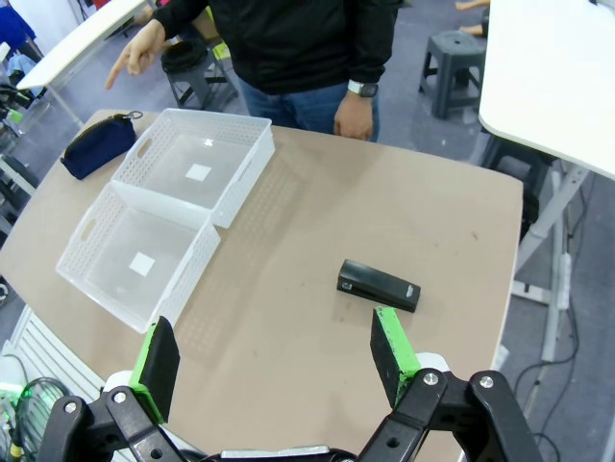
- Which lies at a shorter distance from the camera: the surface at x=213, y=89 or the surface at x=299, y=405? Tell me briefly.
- Closer: the surface at x=299, y=405
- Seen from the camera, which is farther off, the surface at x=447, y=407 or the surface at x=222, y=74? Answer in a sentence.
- The surface at x=222, y=74 is more distant.
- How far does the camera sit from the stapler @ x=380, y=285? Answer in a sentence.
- I'd say 453 mm.
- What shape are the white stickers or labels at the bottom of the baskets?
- Roughly square
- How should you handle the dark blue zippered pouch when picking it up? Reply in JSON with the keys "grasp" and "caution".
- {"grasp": "close the fingers gently across its narrow middle", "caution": "it looks soft, so it may bend or sag when lifted"}
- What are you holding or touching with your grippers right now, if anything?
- Nothing
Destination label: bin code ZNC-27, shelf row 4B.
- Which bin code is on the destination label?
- ZNC-27
